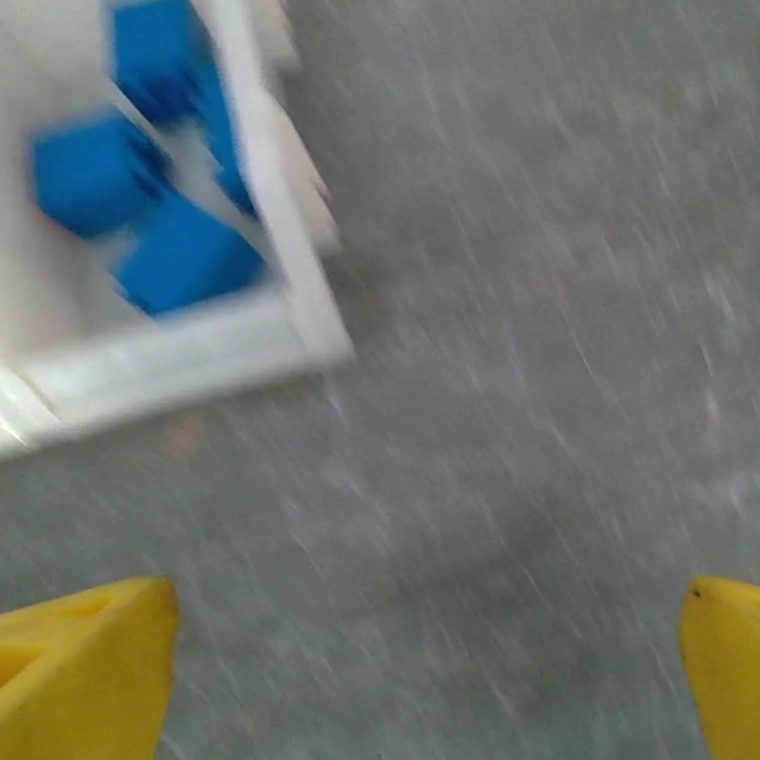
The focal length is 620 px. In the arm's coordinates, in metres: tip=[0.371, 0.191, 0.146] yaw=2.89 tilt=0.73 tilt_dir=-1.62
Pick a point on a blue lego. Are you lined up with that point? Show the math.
Blue lego: at (190, 260)
Where the gripper would land if lowered straight down: (491, 567)
Gap right in the picture ≈ -0.100 m
Gap up in the picture ≈ 0.105 m
Picture right, in the arm's axes = (cos(yaw), sin(yaw)) = (cos(2.89), sin(2.89)) = (-0.969, 0.249)
Picture up, in the arm's axes = (-sin(yaw), cos(yaw)) = (-0.249, -0.969)
Move = gap right * picture right + gap up * picture up = -0.100 * (-0.969, 0.249) + 0.105 * (-0.249, -0.969) = (0.071, -0.127) m
Goal = tip + move = (0.371, 0.191) + (0.071, -0.127) = (0.442, 0.064) m
Distance to move = sqrt(0.071^2 + (-0.127)^2) = 0.145 m
Lined up (within 0.02 m)? 0.145 >= 0.02, so no
